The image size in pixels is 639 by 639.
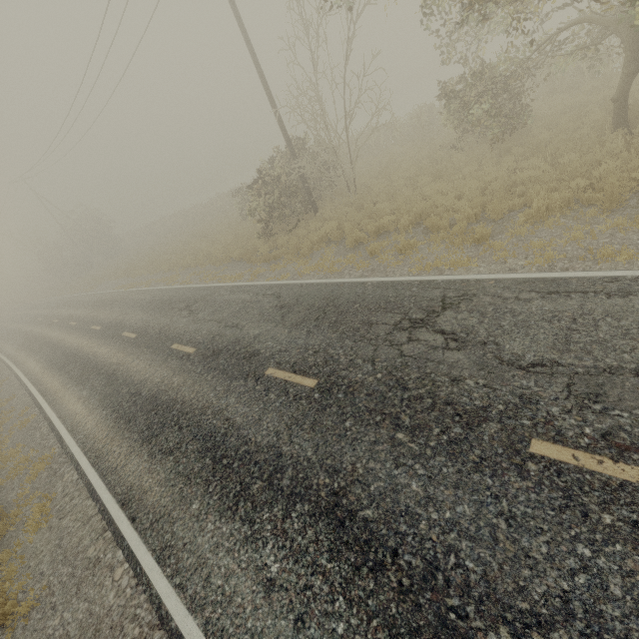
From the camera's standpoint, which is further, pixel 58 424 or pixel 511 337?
pixel 58 424

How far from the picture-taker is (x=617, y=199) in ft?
21.9

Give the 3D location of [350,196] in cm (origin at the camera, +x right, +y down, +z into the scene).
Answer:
(145, -567, 1470)

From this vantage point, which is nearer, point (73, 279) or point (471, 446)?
point (471, 446)

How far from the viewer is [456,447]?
4.05 metres

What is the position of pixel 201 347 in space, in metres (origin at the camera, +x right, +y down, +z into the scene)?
(-3.50, 0.84, 9.45)

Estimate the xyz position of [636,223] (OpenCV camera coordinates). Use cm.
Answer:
(607, -185, 612)

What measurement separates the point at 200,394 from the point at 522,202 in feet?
31.5

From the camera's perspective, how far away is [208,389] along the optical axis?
7551mm

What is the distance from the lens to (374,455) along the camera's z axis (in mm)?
4449

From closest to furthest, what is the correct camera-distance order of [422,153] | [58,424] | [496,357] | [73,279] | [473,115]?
[496,357]
[58,424]
[473,115]
[422,153]
[73,279]

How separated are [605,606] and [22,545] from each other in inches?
374

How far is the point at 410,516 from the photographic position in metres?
3.68

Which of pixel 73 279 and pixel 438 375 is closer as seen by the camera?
pixel 438 375

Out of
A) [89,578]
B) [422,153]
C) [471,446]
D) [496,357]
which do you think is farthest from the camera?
[422,153]

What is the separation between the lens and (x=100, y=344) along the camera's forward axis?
14.0 meters

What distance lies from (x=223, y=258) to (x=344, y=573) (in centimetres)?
1553

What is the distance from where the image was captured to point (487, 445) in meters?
3.91

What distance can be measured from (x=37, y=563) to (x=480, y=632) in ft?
24.9

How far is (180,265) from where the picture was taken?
2112cm

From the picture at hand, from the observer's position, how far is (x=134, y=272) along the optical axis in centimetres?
2488
